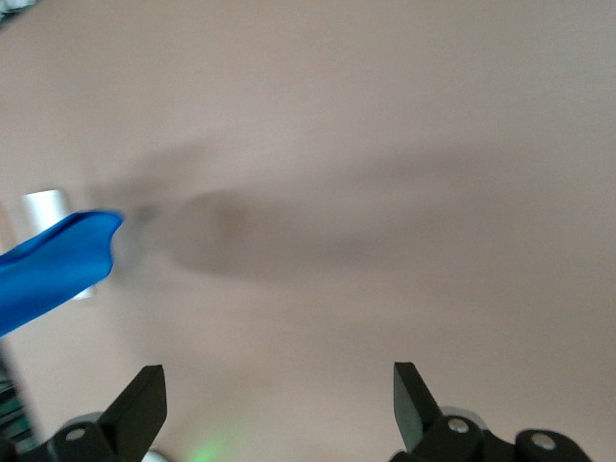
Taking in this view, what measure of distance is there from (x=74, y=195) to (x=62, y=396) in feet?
2.08

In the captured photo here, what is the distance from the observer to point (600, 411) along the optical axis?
0.39m

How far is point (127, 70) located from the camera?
0.58 metres

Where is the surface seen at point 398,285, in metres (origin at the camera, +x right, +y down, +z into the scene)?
(0.108, 0.065, 0.464)

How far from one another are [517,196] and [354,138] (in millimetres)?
179

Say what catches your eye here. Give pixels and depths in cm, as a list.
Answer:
- towel (42, 272): 49.2 cm

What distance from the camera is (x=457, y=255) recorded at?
420 mm

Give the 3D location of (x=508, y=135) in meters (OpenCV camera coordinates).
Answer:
(0.190, -0.091, 0.365)

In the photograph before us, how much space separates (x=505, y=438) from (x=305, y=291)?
0.29 m

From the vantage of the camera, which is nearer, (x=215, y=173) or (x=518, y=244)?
(x=518, y=244)

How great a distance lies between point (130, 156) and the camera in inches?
24.94

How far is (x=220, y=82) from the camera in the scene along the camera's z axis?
19.88 inches

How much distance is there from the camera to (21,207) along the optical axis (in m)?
0.88

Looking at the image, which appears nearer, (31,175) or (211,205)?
(211,205)

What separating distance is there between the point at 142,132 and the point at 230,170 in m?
0.18

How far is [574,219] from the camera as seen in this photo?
35.8cm

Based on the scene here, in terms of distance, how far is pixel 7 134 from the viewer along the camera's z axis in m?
0.83

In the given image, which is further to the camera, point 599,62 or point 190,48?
point 190,48
